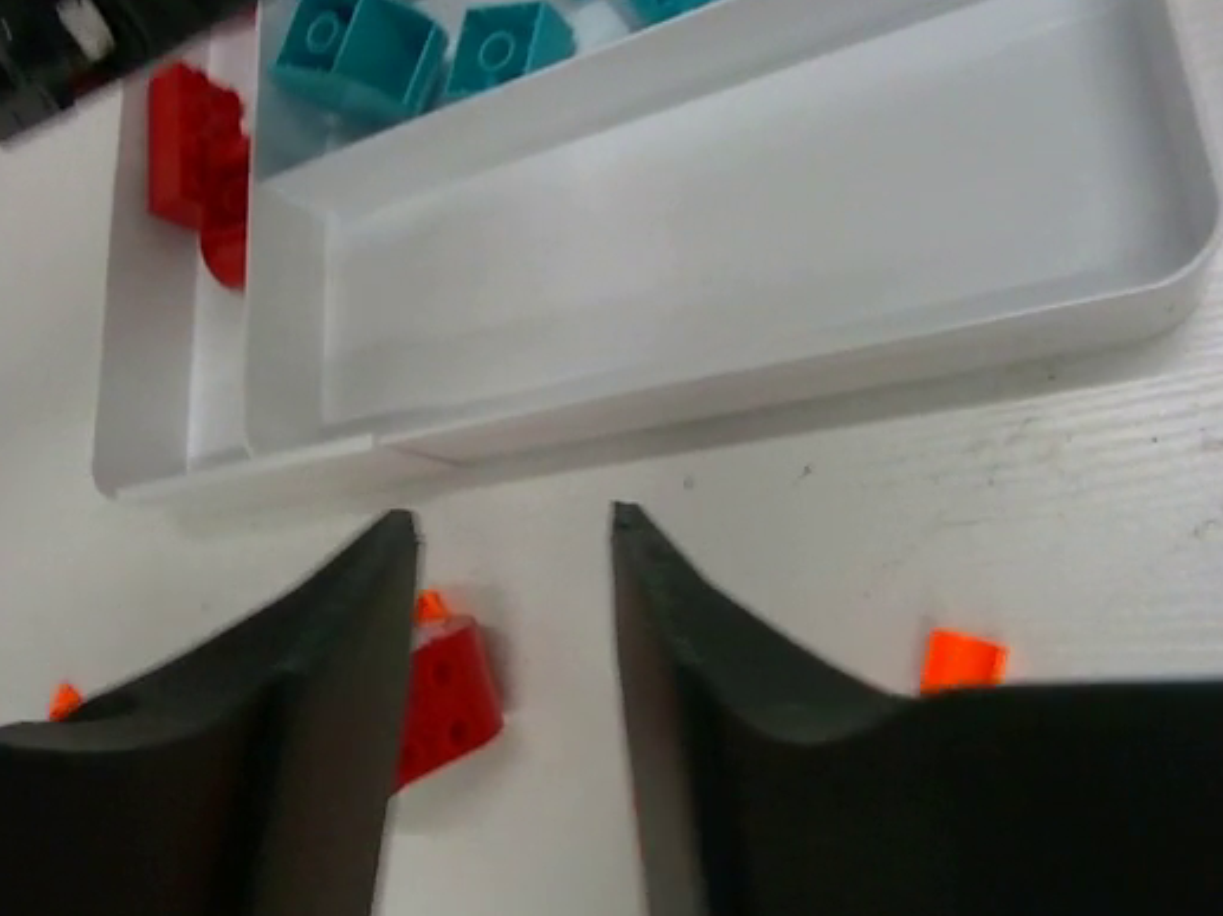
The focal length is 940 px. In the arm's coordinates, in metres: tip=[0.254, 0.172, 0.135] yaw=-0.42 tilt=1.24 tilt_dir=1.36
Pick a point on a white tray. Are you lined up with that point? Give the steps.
White tray: at (916, 157)
Where the gripper would land if lowered vertically: (762, 590)
Offset right in the picture: about 0.053 m
Offset up in the picture: about 0.106 m
Picture right, in the arm's axes = (cos(yaw), sin(yaw)) = (cos(-0.42), sin(-0.42)) = (0.913, -0.408)
Picture up, in the arm's axes = (-sin(yaw), cos(yaw)) = (0.408, 0.913)
Move = offset right * picture right + offset up * picture up = 0.053 * (0.913, -0.408) + 0.106 * (0.408, 0.913) = (0.092, 0.075) m
Target = tip + move = (0.254, 0.172) + (0.092, 0.075) = (0.346, 0.247) m
Length of the move = sqrt(0.092^2 + 0.075^2) = 0.119 m
Lined up (within 0.02 m)? 0.119 >= 0.02, so no
